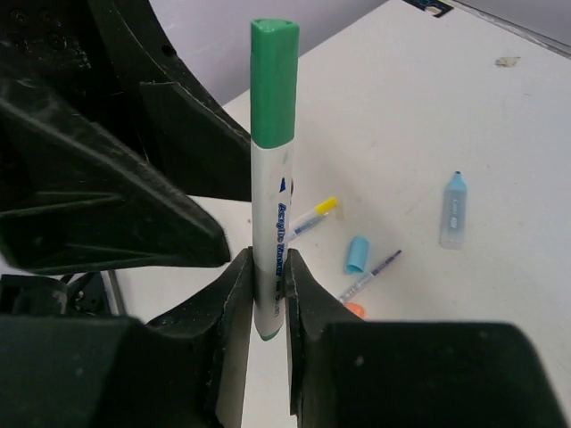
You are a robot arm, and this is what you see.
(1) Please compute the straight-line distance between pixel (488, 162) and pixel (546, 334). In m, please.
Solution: 0.209 meters
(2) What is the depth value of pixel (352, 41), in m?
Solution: 0.620 meters
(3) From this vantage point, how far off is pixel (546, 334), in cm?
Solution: 33.1 centimeters
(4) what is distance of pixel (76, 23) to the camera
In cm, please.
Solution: 13.8 centimeters
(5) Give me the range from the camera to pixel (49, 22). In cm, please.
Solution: 13.1 centimeters
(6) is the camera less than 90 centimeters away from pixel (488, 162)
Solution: Yes
